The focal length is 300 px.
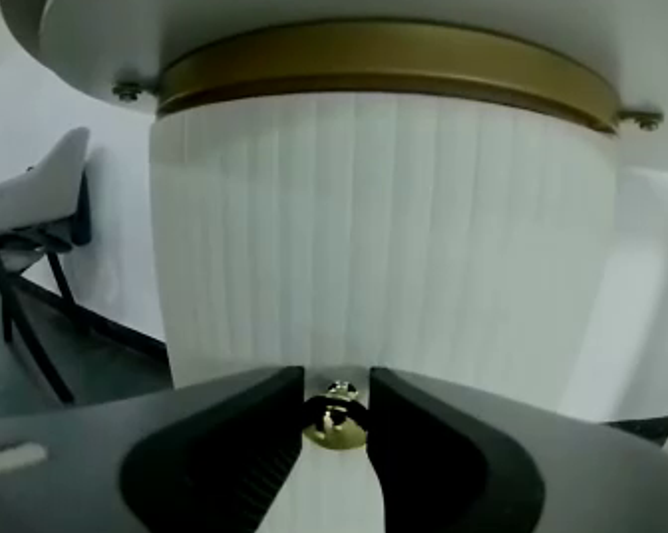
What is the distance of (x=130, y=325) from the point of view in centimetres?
96.3

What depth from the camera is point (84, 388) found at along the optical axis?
77.7cm

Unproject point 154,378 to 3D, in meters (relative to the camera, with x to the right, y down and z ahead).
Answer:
(-0.578, 0.378, 0.880)

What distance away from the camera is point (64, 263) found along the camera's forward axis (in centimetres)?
101.6

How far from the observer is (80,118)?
79.1 centimetres

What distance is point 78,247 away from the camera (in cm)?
95.4

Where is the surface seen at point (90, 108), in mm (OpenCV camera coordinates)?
(-844, -511, 767)

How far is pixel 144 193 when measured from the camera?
0.79 m

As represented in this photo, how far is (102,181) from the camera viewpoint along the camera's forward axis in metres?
0.83

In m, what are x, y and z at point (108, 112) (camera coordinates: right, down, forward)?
(-0.736, -0.472, 0.748)

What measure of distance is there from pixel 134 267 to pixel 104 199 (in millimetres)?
254

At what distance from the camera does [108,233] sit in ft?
2.88

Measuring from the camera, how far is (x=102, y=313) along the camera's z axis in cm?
100.4
